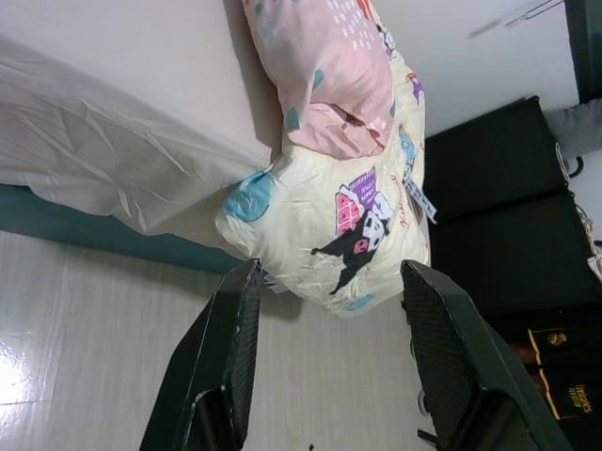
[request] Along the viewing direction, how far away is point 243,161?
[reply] 54.8 centimetres.
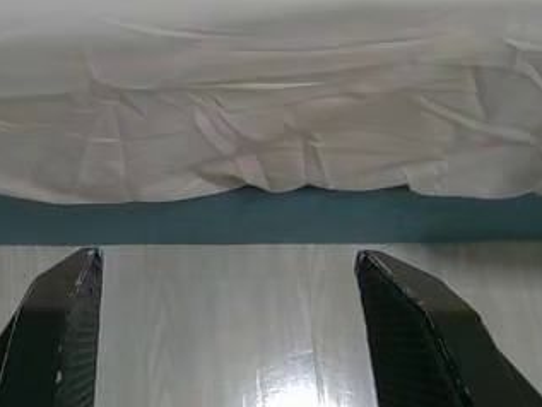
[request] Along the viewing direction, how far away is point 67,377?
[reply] 7.9 centimetres.
